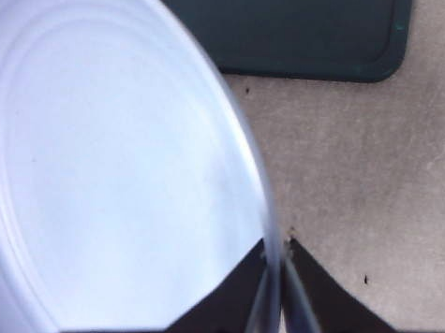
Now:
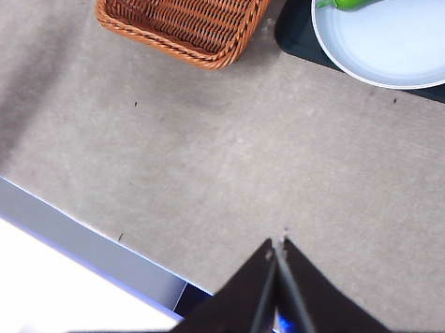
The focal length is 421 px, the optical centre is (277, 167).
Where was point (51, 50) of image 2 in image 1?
out of view
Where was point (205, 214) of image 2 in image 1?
hidden
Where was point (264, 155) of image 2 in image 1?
hidden
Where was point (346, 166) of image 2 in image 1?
hidden
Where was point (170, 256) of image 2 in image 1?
out of view
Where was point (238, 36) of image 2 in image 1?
hidden
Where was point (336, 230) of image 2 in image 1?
hidden
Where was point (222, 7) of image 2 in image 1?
hidden
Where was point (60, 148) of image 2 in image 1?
out of view
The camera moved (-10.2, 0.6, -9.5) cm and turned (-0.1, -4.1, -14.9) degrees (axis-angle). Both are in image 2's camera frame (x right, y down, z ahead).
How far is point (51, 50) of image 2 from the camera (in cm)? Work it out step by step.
Same point in image 1: out of view, so can't triangulate
Estimated depth ~ 56.3 cm
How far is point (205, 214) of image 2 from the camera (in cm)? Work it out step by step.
Same point in image 1: hidden, so can't triangulate
Estimated depth ~ 44.9 cm
